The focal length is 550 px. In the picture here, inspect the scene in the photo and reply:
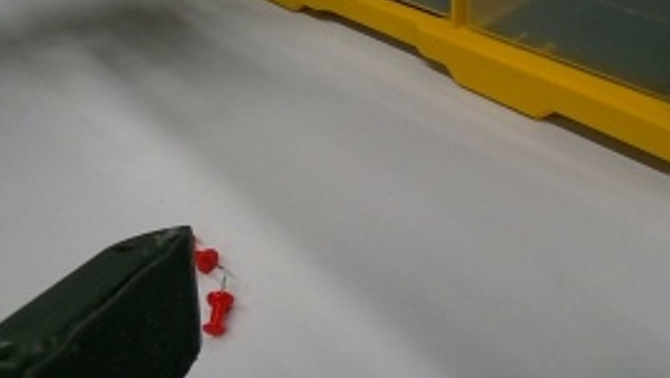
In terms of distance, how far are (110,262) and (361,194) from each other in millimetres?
157

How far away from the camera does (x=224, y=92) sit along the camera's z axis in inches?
11.99

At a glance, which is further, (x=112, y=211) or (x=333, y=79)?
(x=333, y=79)

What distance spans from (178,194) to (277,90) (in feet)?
0.277

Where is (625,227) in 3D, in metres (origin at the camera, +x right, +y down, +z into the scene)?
(0.107, 0.014, 0.190)

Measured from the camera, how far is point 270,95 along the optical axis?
0.296 m

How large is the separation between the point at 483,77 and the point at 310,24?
0.137 m

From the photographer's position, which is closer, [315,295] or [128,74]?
[315,295]

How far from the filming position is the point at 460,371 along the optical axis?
16.1 cm

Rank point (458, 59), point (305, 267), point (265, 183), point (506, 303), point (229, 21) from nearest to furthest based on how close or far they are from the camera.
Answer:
point (506, 303), point (305, 267), point (265, 183), point (458, 59), point (229, 21)

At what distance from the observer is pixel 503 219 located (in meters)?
0.203

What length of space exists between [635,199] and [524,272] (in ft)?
0.192

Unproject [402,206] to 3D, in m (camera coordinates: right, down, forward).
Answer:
(0.027, 0.007, 0.218)

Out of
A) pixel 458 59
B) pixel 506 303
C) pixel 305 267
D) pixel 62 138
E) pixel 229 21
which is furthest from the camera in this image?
pixel 229 21

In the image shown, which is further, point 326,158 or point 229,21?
point 229,21

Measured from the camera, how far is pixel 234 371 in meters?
0.176

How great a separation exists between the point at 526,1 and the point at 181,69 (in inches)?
7.71

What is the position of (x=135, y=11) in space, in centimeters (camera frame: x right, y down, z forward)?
(-13.6, -12.3, 40.7)

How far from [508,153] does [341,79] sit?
0.106 metres

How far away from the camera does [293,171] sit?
0.807 feet

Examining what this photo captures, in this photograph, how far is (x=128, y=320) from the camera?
2.76 inches

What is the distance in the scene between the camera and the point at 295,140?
262 millimetres

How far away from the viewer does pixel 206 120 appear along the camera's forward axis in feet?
0.942
